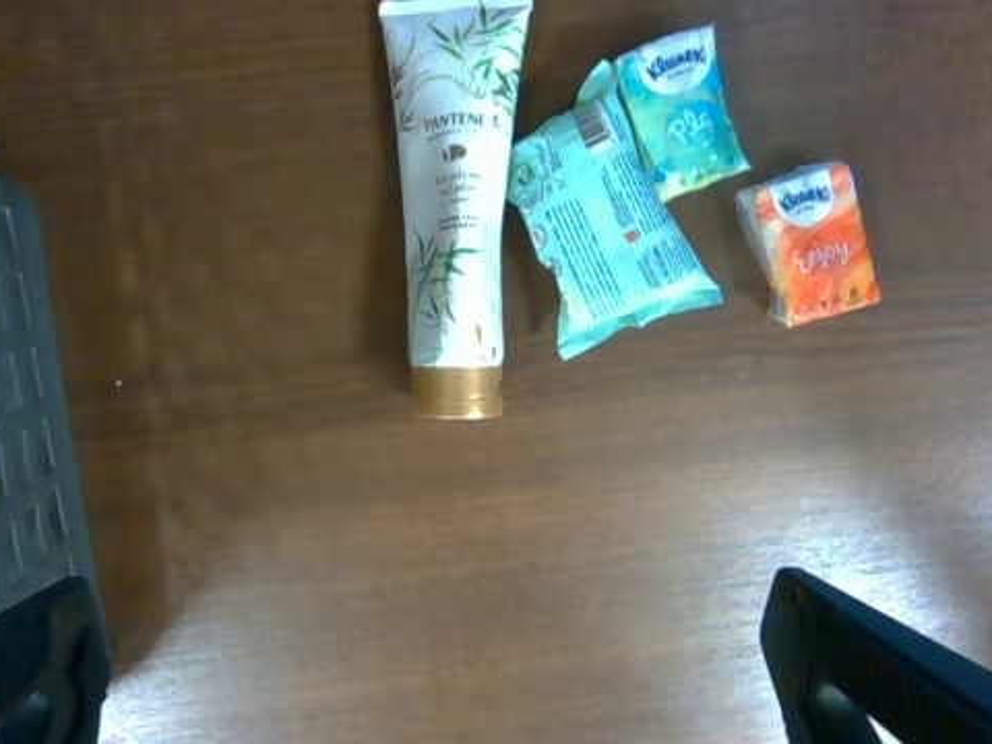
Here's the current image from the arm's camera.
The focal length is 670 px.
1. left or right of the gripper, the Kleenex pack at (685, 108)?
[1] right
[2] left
1
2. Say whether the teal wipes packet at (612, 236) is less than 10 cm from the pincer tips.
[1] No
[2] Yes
1
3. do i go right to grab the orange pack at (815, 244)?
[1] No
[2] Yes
2
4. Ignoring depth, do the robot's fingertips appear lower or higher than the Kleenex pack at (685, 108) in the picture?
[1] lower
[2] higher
1
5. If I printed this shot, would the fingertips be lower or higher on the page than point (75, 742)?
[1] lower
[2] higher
2
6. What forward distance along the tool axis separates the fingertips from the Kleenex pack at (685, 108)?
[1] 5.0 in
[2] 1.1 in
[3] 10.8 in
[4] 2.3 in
3
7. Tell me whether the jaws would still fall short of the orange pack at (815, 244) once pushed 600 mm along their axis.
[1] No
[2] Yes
1
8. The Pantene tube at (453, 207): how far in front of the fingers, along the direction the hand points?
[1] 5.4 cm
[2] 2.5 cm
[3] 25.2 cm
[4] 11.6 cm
3
